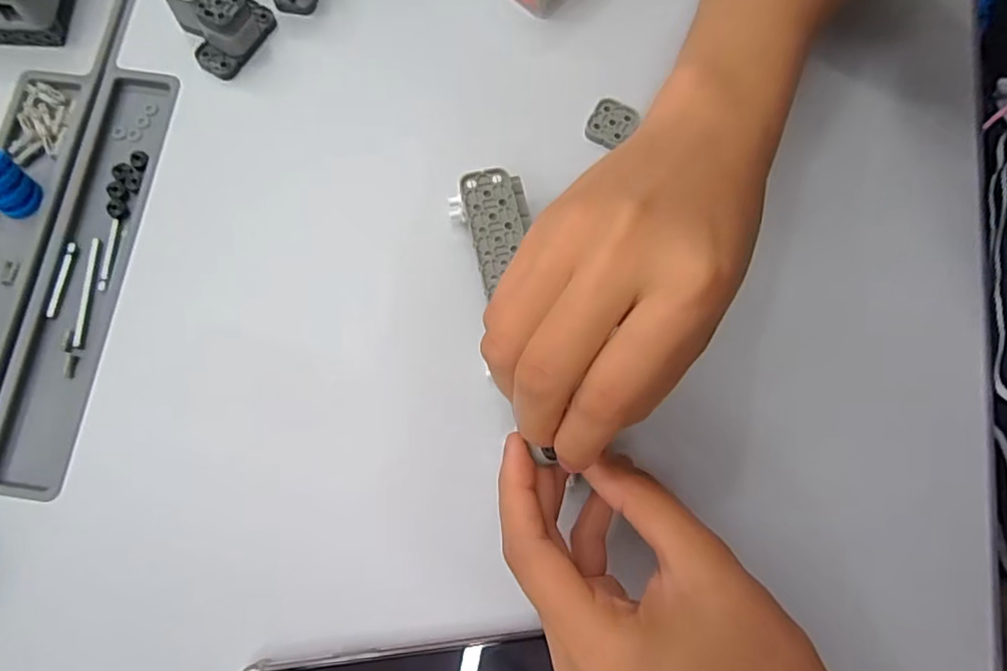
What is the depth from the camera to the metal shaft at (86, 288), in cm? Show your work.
Edges: (96, 237), (76, 351)
True size across the view: about 6.2 cm
Size in the image = sqrt((96 - 76)^2 + (351 - 237)^2) = 116 px
Focal length: about 590 px
Distance from the camera = focal length * true size / size in the image = 590 * 6.2 / 116 = 31.5 cm
